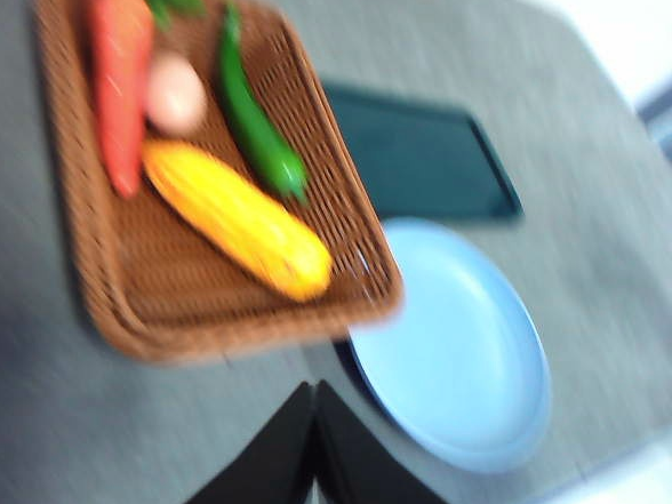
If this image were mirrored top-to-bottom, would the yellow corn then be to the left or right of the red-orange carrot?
Right
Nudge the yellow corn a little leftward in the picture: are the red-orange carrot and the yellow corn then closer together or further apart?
Closer together
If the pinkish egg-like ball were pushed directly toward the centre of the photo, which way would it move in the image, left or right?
Right
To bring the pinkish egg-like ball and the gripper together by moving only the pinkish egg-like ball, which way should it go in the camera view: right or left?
Right
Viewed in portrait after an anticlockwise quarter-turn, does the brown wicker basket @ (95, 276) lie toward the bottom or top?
Bottom
